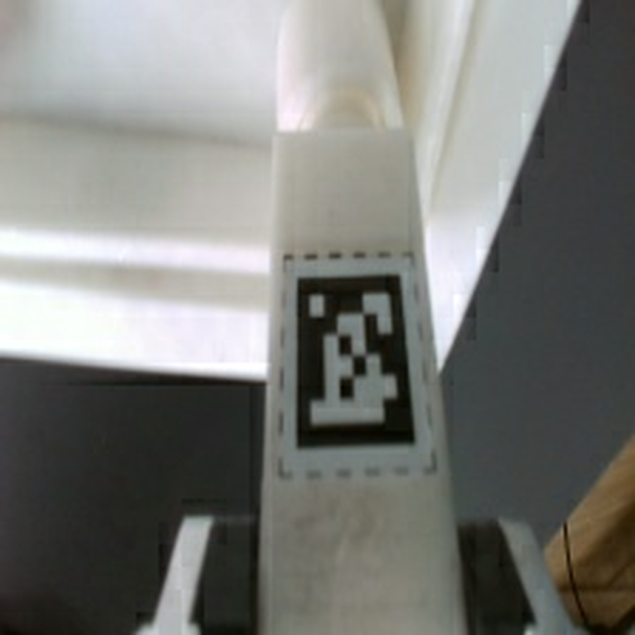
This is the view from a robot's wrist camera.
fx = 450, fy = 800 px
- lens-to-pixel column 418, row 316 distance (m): 0.076
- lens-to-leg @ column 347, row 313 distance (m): 0.075
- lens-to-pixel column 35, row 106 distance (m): 0.135
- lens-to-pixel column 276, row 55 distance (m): 0.132
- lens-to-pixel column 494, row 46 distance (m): 0.104
